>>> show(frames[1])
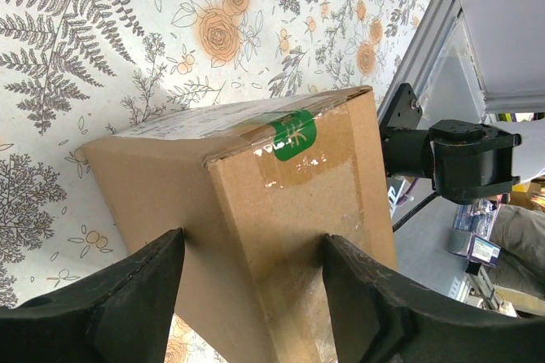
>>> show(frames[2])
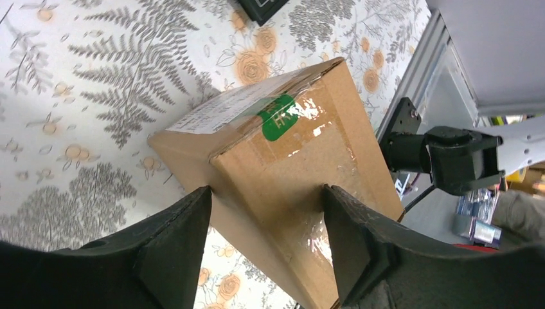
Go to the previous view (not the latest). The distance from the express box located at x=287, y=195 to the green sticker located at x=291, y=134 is 0.022 metres.
